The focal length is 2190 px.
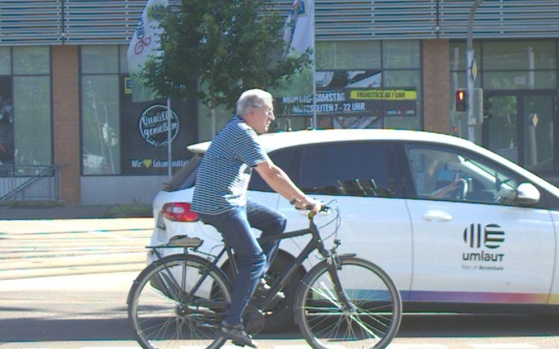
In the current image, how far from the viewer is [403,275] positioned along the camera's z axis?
16.5 m

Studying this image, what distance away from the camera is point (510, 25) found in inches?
2473

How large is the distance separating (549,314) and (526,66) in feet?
162

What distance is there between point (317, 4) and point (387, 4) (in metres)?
2.59

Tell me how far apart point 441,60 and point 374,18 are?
2.37 m

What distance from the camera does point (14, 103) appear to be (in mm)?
63303

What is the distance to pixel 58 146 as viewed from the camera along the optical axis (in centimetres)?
6341

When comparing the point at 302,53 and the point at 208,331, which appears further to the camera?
the point at 302,53

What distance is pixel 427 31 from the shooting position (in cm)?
6287

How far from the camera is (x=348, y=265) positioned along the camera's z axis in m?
14.5

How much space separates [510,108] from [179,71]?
14369 mm

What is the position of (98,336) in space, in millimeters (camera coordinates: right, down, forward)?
(-1347, 1198, 16244)

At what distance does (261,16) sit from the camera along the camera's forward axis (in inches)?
2148

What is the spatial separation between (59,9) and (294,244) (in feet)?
160

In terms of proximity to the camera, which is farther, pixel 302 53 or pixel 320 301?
pixel 302 53

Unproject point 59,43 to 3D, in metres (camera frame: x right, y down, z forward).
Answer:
(-6.36, -3.76, 63.14)

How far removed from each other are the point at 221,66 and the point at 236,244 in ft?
131

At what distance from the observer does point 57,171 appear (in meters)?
63.3

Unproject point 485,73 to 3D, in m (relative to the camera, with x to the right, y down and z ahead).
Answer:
(6.13, -2.98, 65.54)

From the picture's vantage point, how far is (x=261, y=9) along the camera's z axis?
178 ft
